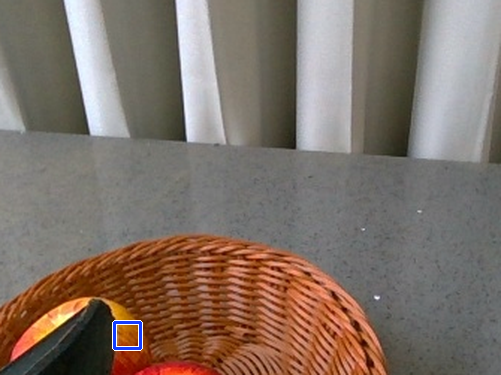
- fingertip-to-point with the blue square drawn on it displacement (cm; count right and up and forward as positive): -10.1, -16.0, +16.8
